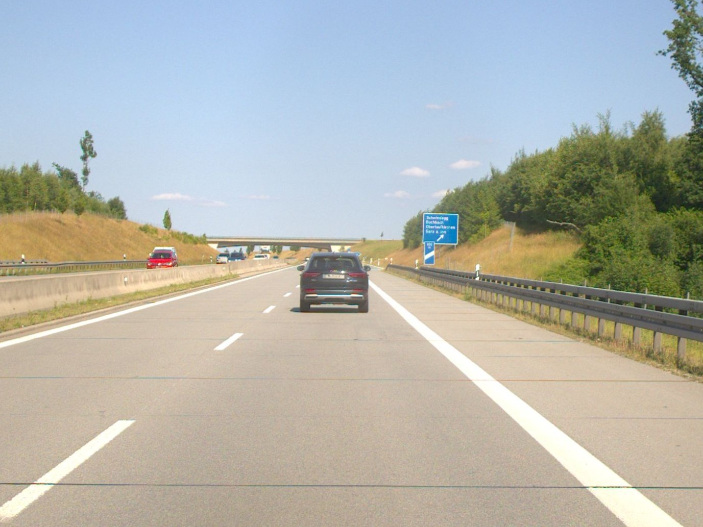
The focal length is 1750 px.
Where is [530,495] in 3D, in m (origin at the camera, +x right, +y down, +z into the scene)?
(1.14, 1.47, 11.15)

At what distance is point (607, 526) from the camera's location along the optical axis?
9.93 m

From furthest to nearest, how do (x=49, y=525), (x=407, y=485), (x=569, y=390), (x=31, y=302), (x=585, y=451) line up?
1. (x=31, y=302)
2. (x=569, y=390)
3. (x=585, y=451)
4. (x=407, y=485)
5. (x=49, y=525)

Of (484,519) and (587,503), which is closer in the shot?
(484,519)

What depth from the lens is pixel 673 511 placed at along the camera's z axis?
1046 cm

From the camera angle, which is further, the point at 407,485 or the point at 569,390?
the point at 569,390

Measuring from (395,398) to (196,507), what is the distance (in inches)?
314

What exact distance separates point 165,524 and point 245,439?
454 centimetres

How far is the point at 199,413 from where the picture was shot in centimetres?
1656

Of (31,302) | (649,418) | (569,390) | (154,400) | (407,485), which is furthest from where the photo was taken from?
(31,302)

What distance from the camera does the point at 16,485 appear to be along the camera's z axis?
37.7ft

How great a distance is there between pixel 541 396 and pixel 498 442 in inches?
190

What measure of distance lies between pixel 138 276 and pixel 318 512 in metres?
50.4

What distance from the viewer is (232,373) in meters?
22.0

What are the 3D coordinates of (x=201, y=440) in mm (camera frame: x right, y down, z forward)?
(-1220, 1435, 14248)

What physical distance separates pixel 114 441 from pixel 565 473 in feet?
12.6

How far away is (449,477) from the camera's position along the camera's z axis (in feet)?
39.5

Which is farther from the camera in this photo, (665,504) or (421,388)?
(421,388)

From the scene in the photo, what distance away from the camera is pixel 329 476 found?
39.3 ft

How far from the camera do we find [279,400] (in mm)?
18021

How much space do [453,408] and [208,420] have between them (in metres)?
2.69

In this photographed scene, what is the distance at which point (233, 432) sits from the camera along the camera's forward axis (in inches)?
584

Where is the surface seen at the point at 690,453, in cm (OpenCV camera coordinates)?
(266, 148, 1370)
